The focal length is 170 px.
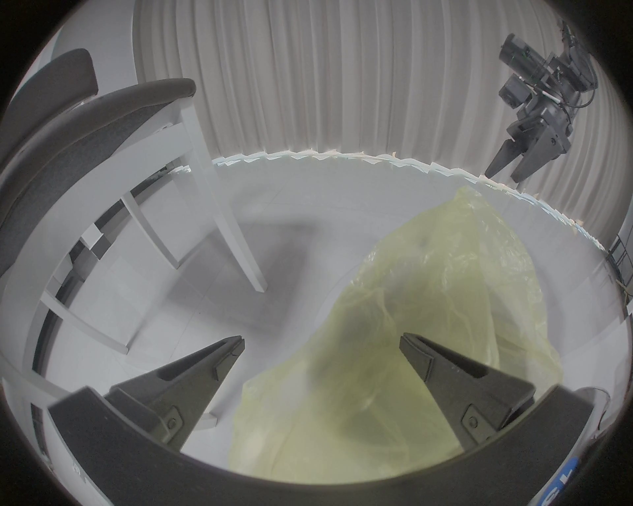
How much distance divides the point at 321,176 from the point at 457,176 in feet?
3.164

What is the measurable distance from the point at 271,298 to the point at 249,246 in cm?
22.1

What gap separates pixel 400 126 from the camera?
88.0cm

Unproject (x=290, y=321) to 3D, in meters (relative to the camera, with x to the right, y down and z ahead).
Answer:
(-0.061, 0.155, 0.376)

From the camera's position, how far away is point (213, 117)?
1.021 m

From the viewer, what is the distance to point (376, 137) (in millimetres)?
952

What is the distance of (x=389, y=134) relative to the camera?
964 mm

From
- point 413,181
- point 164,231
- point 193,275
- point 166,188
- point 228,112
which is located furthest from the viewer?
point 166,188

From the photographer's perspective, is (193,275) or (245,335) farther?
(193,275)

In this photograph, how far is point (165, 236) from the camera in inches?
25.01

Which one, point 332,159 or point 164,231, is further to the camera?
point 332,159

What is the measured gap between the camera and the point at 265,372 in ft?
0.983

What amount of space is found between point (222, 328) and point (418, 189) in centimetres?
99.9

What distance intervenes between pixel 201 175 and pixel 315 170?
863 millimetres

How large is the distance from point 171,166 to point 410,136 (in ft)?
7.799

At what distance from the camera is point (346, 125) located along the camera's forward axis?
0.945m

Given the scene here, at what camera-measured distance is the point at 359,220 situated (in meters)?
0.606

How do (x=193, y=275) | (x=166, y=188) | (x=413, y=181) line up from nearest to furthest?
(x=193, y=275), (x=413, y=181), (x=166, y=188)

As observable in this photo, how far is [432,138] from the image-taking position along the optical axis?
0.843 m

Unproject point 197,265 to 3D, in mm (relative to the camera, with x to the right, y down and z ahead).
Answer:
(-404, 39, 505)

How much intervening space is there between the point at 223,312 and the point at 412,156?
138.7 centimetres

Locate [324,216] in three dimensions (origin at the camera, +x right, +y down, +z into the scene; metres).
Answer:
(0.029, -0.142, 0.635)

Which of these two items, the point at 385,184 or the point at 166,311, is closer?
the point at 166,311
